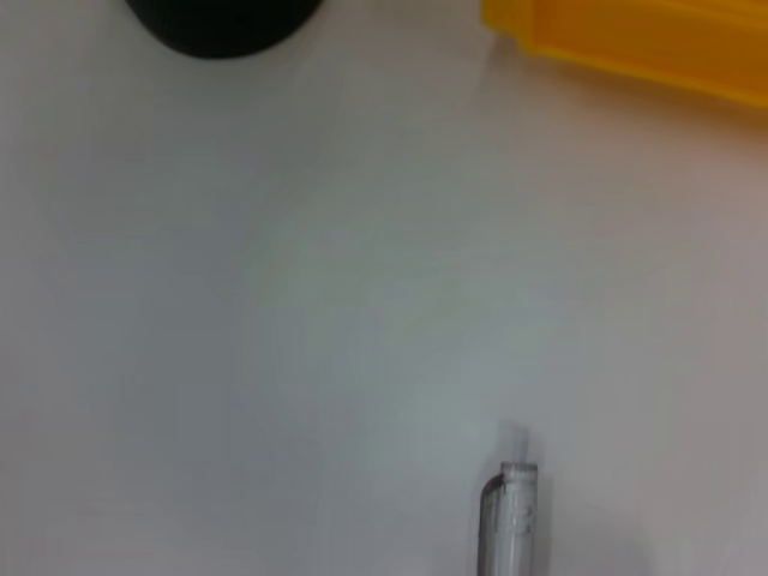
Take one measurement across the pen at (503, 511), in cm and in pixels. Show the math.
Actual span ≈ 1.6 cm
Edges: (480, 510), (535, 513)
Span in the image = √((535 − 480)² + (513 − 510)²) = 55 px
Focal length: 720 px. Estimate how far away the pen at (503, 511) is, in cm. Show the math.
Distance = focal length × actual span ÷ span in the image = 720 × 1.6 ÷ 55 = 20.9 cm
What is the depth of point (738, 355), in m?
0.217
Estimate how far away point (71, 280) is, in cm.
25.1
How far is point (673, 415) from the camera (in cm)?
21.6
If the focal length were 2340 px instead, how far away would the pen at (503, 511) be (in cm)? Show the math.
Distance = focal length × actual span ÷ span in the image = 2340 × 1.6 ÷ 55 = 68.1 cm
